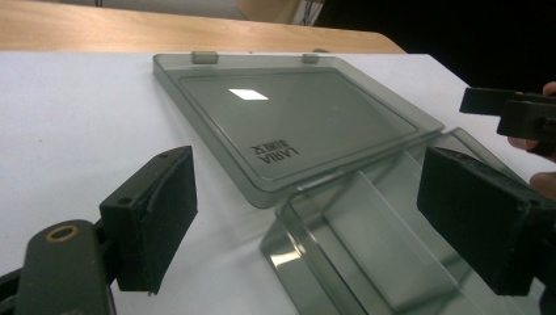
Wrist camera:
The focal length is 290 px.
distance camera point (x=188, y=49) Approximately 274 mm
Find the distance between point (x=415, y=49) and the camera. Approximately 1015 mm
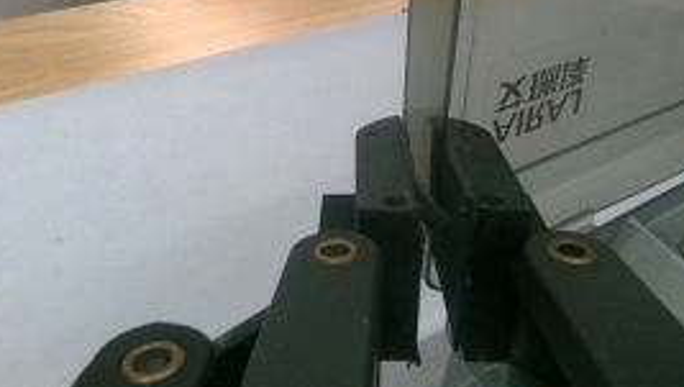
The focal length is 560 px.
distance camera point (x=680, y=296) Approximately 104 mm
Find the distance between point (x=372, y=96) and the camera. Approximately 219 mm
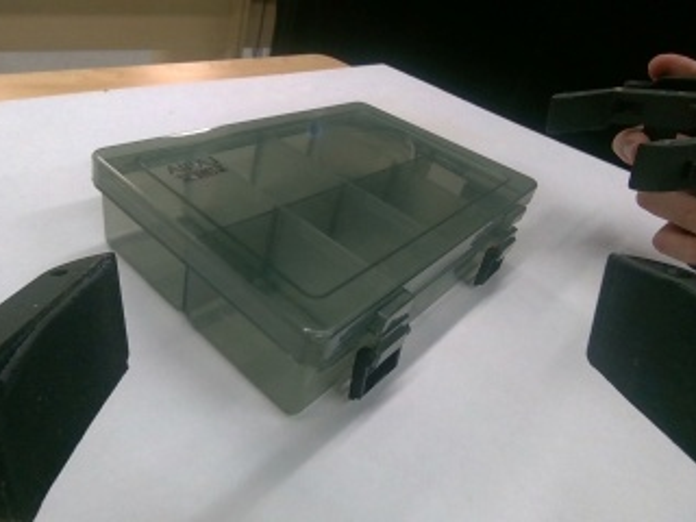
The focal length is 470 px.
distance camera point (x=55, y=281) Approximately 72 mm
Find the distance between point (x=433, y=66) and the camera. Approximately 1126 mm
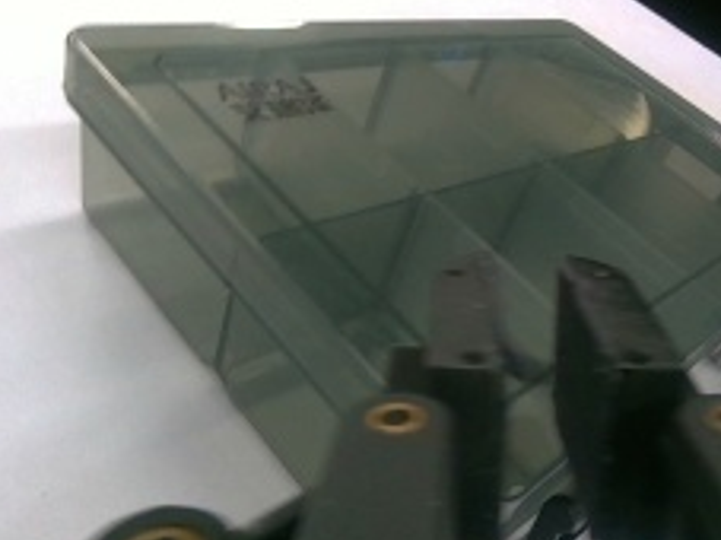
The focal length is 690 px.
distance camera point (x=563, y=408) Approximately 94 mm
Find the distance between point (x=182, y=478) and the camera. Approximately 137 mm
